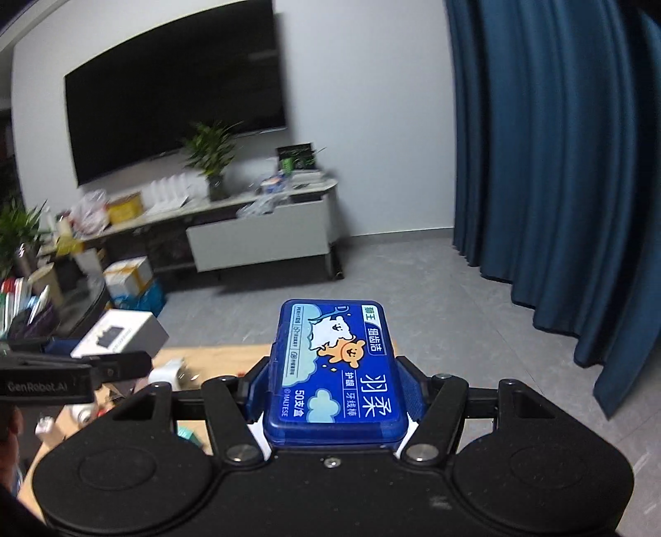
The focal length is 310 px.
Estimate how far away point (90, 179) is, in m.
1.372
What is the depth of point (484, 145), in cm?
117.5
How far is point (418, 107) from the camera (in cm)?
138.2
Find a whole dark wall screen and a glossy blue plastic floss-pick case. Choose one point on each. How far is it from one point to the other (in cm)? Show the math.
Whole dark wall screen: at (174, 91), depth: about 121.3 cm
Glossy blue plastic floss-pick case: at (335, 364), depth: about 11.8 cm
Gap across the image: about 136.2 cm
Depth gap = 121.3 - 11.8 = 109.5 cm
Straight-line distance = sqrt(gap across the image^2 + depth gap^2) = sqrt(136.2^2 + 109.5^2) = 174.8 cm
